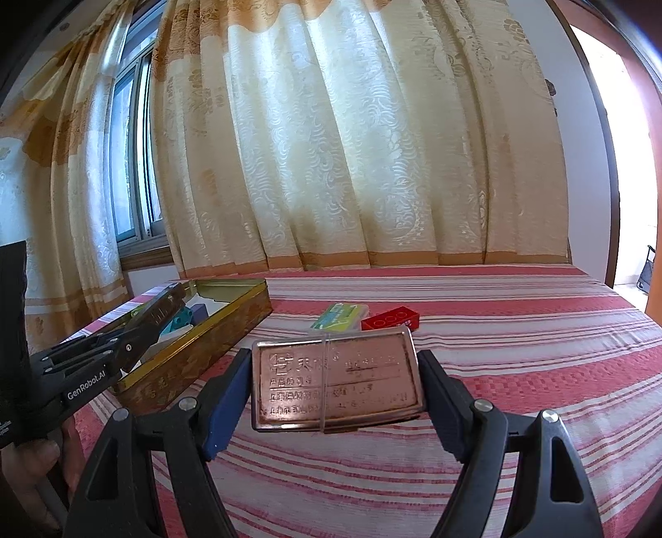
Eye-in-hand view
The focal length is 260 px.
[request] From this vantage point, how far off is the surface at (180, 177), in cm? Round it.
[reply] 56
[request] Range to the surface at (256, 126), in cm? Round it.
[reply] 48
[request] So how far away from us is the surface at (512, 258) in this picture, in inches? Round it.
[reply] 19
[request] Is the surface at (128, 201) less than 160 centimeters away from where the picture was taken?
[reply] yes
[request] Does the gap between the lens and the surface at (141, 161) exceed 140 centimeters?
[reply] no
